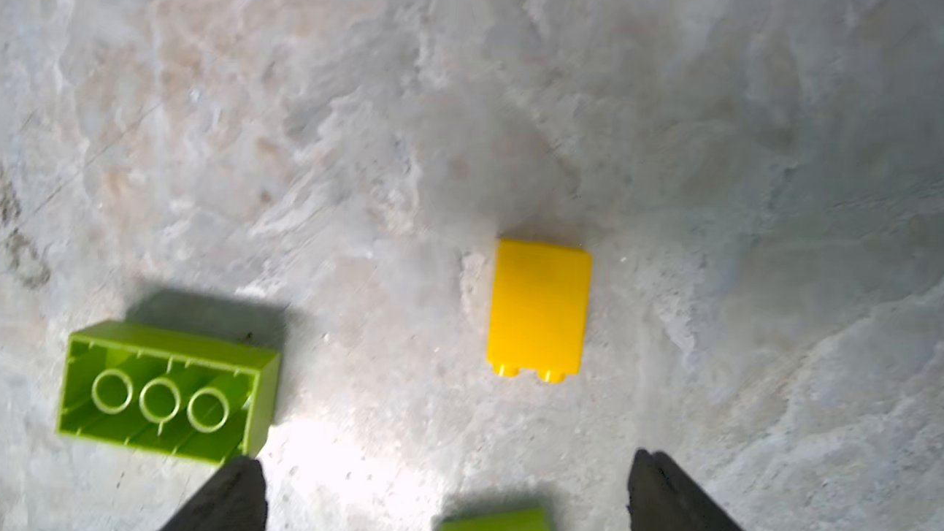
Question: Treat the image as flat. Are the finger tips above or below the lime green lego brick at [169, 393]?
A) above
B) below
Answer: B

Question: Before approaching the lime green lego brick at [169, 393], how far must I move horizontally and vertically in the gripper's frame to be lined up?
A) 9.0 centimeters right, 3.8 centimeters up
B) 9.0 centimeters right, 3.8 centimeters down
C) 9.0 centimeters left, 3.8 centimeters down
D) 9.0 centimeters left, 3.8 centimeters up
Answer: C

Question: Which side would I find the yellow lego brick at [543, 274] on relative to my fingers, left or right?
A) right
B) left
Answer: A

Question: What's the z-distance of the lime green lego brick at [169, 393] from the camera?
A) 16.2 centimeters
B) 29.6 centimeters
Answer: A

